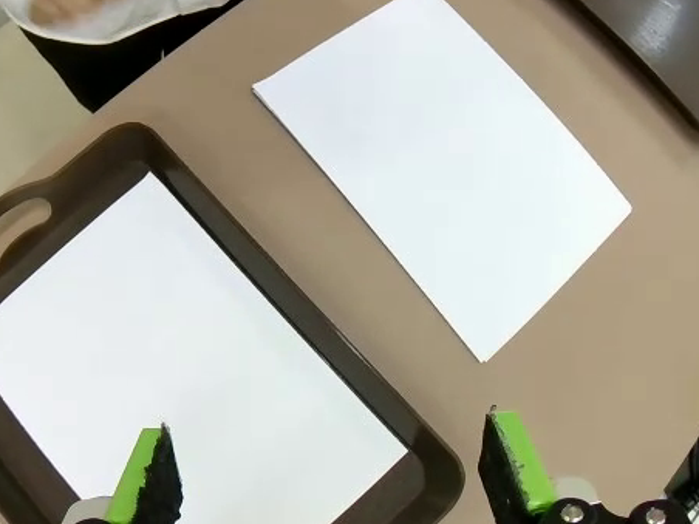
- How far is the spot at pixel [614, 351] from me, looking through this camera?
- roughly 45.2 cm
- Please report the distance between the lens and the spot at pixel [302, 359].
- roughly 41.2 cm
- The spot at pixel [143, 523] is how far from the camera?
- roughly 10.2 cm
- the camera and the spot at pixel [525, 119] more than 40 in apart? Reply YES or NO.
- NO
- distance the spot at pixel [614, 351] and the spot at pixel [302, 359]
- roughly 27.3 cm
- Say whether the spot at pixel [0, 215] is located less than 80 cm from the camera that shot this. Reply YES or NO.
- YES
